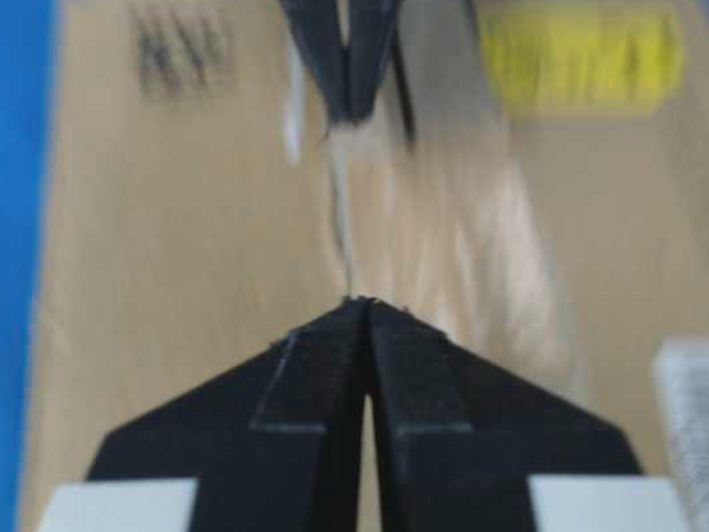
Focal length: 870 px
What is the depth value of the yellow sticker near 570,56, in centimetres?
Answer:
26.8 cm
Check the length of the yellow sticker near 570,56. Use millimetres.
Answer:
64 mm
